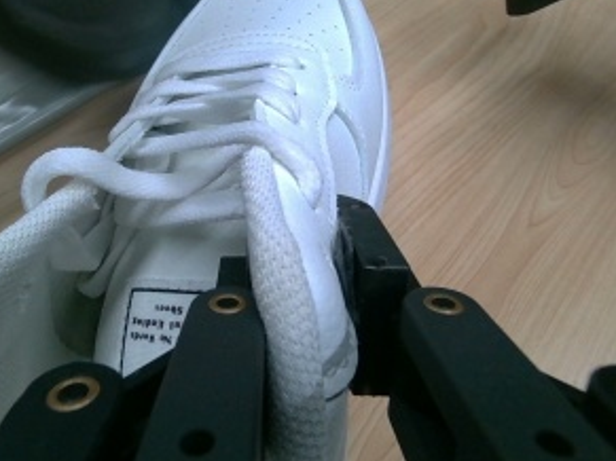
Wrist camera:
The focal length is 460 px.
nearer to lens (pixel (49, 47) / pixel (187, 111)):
pixel (187, 111)
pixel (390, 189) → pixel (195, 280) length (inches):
8.0
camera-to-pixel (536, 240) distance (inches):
11.8
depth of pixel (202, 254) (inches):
4.1
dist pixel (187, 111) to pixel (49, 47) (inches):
6.9
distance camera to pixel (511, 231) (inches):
11.7
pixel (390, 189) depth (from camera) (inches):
11.3
